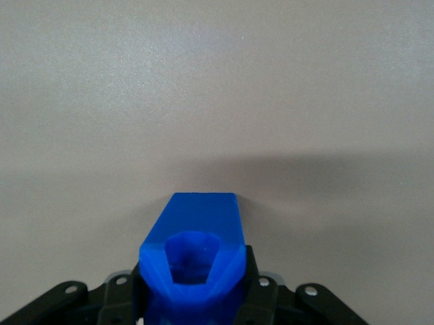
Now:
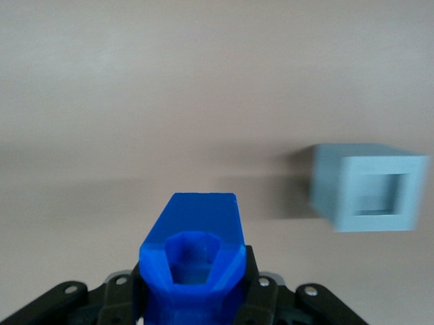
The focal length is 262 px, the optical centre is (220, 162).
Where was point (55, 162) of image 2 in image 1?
[160, 124]
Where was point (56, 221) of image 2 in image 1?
hidden
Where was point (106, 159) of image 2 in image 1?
[255, 115]
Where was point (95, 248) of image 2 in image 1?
hidden
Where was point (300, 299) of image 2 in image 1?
on the gripper
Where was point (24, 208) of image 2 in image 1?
[99, 215]
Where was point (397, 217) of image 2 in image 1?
out of view
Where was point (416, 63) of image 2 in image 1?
out of view
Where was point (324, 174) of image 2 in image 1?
out of view
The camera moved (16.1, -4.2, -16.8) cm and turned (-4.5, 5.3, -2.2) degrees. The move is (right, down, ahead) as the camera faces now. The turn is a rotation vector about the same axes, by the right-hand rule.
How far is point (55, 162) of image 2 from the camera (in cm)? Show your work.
Match in image 1: (160, 124)
Lens distortion: small
Corrected for the turn = (160, 124) rotated by (4.5, -5.3, 2.2) degrees = (135, 99)
Shift in x = 135 - 55 = 80 px
Pixels from centre = 135 - 220 = -85 px
Depth = (focal length * move right - pixels from centre * move ahead) / shift = (262 * 16.1 - (-85) * (-16.8)) / 80 = (4218.2 - 1428) / 80 = 2790.2 / 80 = 34.9 cm
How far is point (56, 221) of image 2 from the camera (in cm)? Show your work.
Match in image 1: hidden, so can't triangulate
Estimated depth ≈ 36.2 cm
